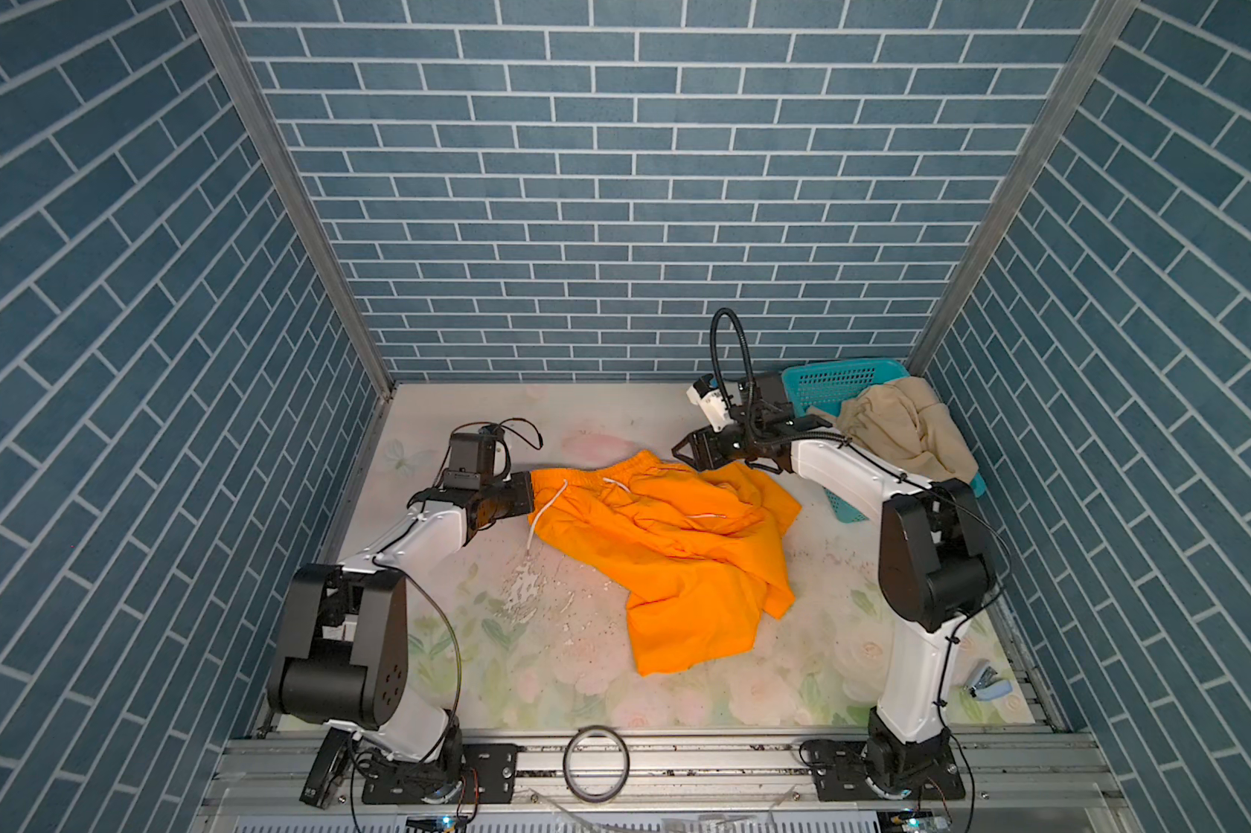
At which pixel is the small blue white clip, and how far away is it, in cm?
(987, 686), 80.9 cm
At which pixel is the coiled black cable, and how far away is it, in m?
(616, 789), 0.733 m
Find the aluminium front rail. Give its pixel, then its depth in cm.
(661, 805), 73.4 cm
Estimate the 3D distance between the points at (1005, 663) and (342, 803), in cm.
99.0
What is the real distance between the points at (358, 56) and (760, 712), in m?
1.12
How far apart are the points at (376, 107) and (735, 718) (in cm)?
107.2
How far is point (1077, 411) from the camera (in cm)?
80.6
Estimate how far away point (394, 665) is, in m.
0.48
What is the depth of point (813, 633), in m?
0.89
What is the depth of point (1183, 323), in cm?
65.5
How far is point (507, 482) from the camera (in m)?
0.85
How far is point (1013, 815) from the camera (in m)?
0.77
